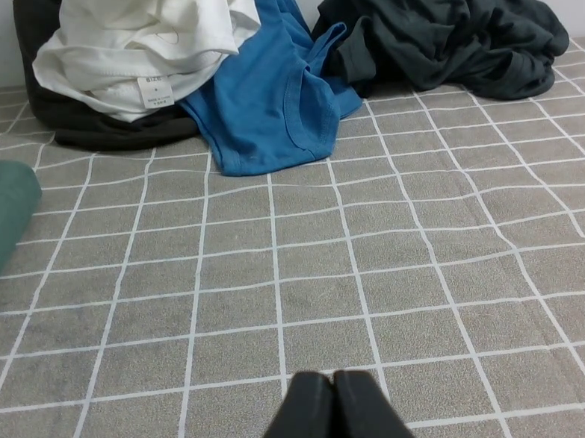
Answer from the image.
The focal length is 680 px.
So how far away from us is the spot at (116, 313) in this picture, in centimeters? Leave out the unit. 38.9
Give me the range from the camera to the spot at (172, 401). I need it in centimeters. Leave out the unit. 32.6
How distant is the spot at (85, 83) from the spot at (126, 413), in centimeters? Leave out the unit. 34.9
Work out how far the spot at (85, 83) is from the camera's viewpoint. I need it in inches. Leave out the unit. 23.1
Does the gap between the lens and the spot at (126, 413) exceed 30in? No.
